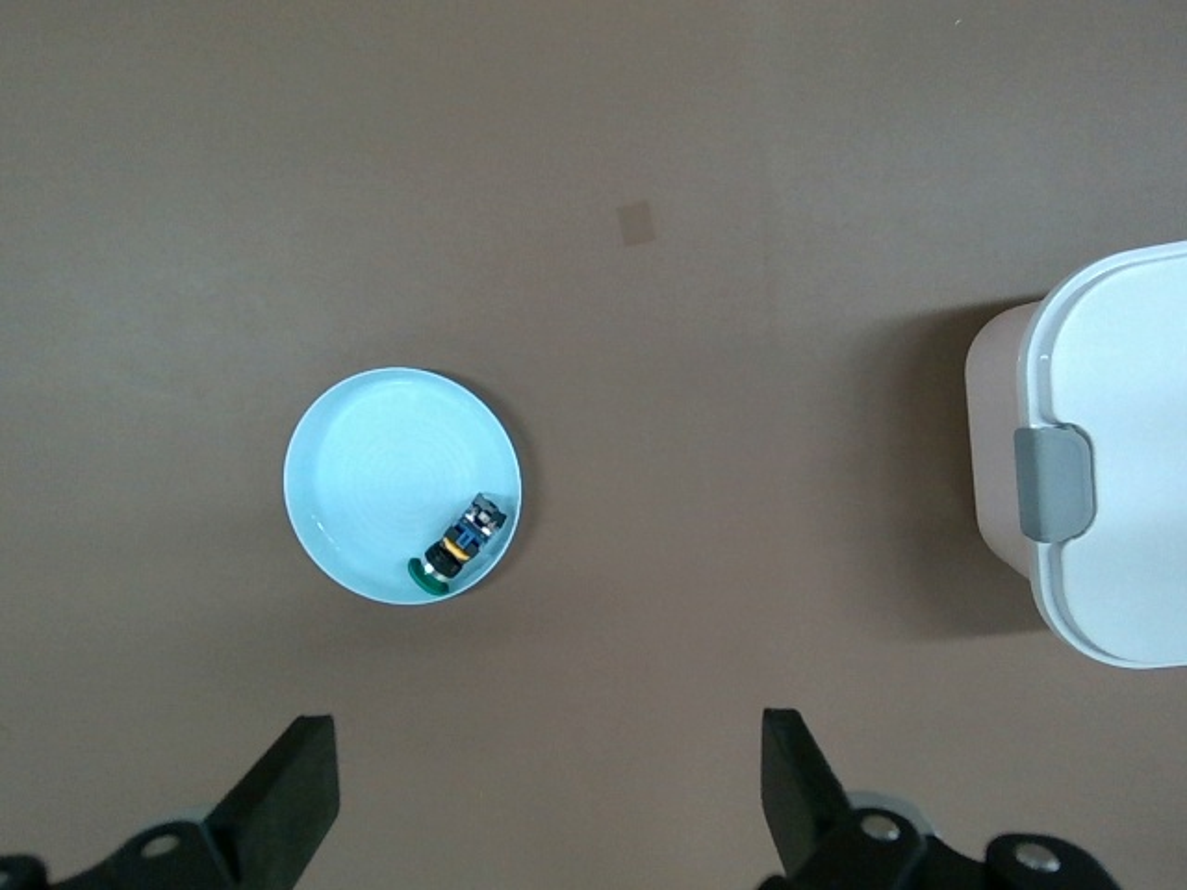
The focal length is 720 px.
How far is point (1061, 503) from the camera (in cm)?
39.0
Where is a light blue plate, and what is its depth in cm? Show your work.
Pixel: (394, 453)
Edges: (284, 486), (520, 486)
Size in pixels = 520 - 284 = 236 px
Real size ≈ 18.4 cm
Distance = focal length · real size / size in pixels = 720 · 18.4 / 236 = 56.1 cm
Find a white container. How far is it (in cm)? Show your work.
Pixel: (1072, 375)
Edges: (1076, 275), (1076, 648)
Size in pixels = 648 - 275 = 373 px
Real size ≈ 21.0 cm
Distance = focal length · real size / size in pixels = 720 · 21.0 / 373 = 40.5 cm
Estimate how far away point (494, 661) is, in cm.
58.4
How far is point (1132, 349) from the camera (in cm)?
38.0
